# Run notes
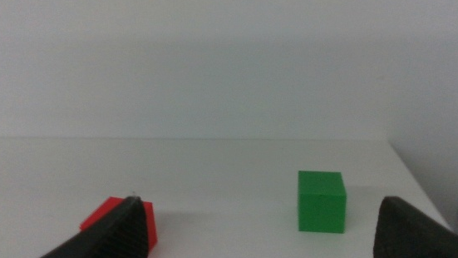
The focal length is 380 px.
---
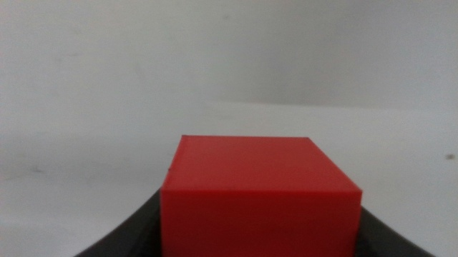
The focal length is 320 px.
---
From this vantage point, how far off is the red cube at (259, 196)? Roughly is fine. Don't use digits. Four inches
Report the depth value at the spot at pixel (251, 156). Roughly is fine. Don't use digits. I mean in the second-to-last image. Twenty-three inches
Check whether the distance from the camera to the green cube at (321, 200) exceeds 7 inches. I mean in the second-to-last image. Yes
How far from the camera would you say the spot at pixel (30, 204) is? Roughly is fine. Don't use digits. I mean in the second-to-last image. Nineteen inches
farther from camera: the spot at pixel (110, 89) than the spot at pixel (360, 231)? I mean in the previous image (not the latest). Yes
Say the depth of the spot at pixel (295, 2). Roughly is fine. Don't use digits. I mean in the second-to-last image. Twenty-three inches
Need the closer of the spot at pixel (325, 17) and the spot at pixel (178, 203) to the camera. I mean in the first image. The spot at pixel (178, 203)
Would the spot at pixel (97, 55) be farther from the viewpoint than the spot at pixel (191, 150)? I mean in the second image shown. Yes
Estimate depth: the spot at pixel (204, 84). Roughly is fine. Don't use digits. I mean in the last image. Seven inches
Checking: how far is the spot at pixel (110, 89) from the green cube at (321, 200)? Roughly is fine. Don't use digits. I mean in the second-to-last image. Sixteen inches
